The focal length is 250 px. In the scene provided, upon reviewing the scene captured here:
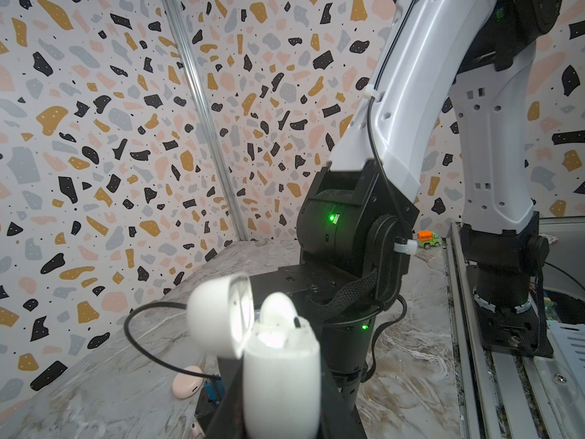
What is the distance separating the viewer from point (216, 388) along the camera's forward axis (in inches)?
9.05

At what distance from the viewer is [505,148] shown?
0.965 ft

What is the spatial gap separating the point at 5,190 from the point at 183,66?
60.7cm

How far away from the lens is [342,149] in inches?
8.18

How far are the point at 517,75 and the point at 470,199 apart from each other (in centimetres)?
13.9

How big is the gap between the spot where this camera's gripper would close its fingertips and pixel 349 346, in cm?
10.8

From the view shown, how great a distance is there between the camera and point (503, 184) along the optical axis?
31.1cm

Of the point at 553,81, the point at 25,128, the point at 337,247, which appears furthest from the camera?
the point at 553,81

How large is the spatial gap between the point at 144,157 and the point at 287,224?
0.513 meters

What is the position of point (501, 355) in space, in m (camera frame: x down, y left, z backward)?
(0.171, -0.279, -0.338)

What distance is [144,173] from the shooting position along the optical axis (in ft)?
2.301

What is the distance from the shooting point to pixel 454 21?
19.7 cm

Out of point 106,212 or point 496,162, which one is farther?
point 106,212

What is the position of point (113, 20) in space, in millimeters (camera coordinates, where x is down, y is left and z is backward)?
(-492, 478, -655)

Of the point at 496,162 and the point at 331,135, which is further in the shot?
the point at 331,135

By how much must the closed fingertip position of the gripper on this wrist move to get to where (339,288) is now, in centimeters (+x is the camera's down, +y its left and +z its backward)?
(-1.2, -3.7, -7.2)

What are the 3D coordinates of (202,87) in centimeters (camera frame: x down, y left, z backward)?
(-43.2, 32.2, -87.3)

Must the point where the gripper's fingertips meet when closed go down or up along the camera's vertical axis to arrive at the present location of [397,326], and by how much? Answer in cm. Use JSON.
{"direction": "down", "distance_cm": 11.5}

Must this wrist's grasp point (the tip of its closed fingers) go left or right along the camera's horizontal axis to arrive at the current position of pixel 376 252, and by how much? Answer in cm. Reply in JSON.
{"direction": "right", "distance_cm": 6.1}

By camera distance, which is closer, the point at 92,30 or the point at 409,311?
the point at 409,311

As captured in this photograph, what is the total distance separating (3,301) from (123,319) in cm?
23.6

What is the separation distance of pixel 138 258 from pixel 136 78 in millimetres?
479

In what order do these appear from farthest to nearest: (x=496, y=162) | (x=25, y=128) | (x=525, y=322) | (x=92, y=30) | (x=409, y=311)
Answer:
(x=92, y=30)
(x=25, y=128)
(x=409, y=311)
(x=525, y=322)
(x=496, y=162)

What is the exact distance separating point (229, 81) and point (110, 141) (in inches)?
16.33

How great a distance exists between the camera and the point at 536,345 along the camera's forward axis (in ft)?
1.068

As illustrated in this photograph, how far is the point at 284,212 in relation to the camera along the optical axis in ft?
3.054

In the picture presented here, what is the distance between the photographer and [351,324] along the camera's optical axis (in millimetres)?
171
